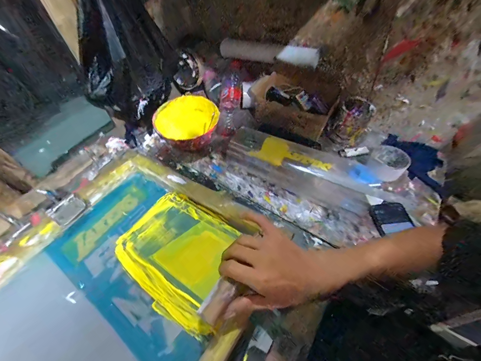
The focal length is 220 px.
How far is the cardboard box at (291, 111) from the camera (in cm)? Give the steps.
Opposite edges: (252, 86), (331, 113)
Real span ≈ 23.9 cm
Span in pixels = √((331 - 252)² + (113 - 86)²) = 83 px
Distance = focal length · real span / span in pixels = 220 · 23.9 / 83 = 63.3 cm
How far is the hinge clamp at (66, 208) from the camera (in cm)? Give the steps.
Opposite edges: (37, 190), (88, 206)
Real span ≈ 11.4 cm
Span in pixels = √((88 - 37)² + (206 - 190)²) = 53 px
Distance = focal length · real span / span in pixels = 220 · 11.4 / 53 = 47.3 cm
